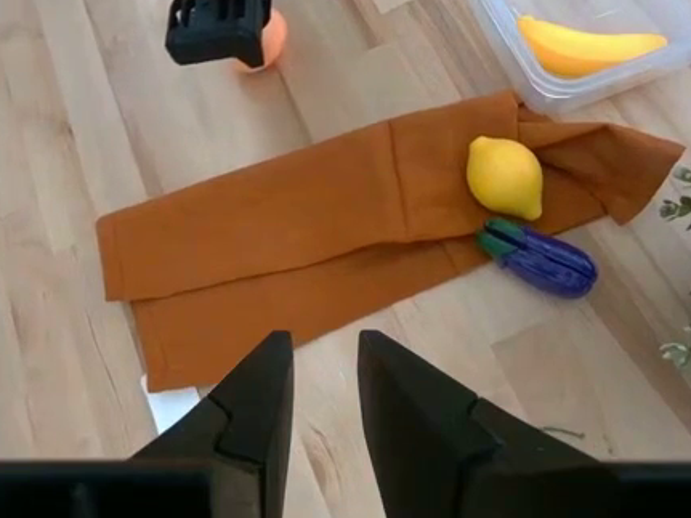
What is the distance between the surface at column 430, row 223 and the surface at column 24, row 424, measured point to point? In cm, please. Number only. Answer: 33.0
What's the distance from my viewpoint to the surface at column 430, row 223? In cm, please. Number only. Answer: 36.0
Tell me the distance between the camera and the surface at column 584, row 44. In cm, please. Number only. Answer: 37.0
